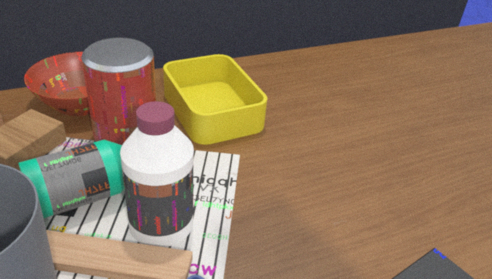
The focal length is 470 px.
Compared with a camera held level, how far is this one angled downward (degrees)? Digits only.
37

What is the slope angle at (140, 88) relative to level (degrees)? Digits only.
90

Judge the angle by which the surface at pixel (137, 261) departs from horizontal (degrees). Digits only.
0

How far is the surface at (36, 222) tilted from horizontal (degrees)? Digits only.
89

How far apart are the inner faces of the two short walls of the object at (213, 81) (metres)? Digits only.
0.128

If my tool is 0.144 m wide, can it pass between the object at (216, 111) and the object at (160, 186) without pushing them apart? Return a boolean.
False

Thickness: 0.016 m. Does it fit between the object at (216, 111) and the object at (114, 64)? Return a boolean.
True

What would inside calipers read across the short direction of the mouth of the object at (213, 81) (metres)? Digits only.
0.090

